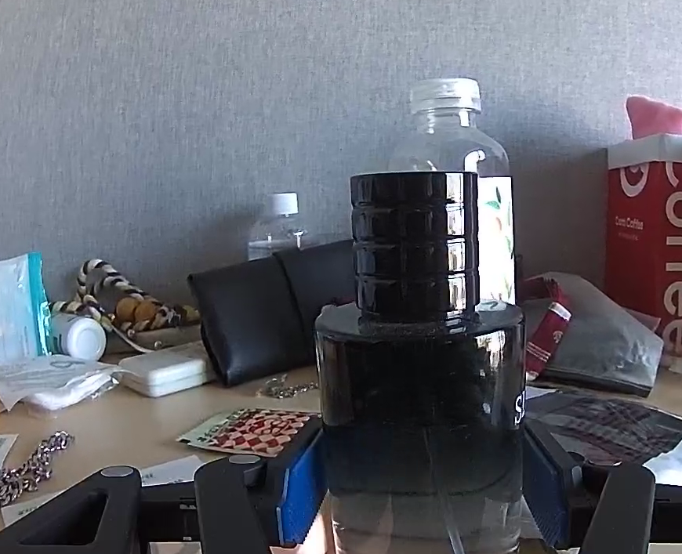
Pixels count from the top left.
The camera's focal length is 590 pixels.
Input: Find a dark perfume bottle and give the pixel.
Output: <422, 437>
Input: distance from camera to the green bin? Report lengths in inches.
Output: not in frame
